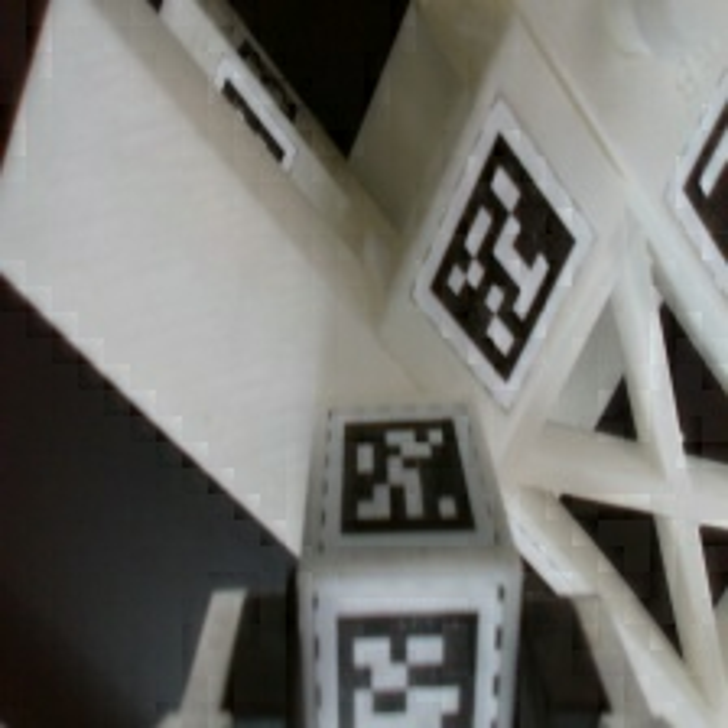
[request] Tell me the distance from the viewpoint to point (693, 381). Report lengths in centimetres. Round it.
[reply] 22 cm
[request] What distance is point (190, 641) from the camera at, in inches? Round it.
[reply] 9 in
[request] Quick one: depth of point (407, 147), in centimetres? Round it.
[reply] 18 cm
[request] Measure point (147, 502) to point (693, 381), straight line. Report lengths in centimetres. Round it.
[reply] 23 cm
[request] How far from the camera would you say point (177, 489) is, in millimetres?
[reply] 201 mm
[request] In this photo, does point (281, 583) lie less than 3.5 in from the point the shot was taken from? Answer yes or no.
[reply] no
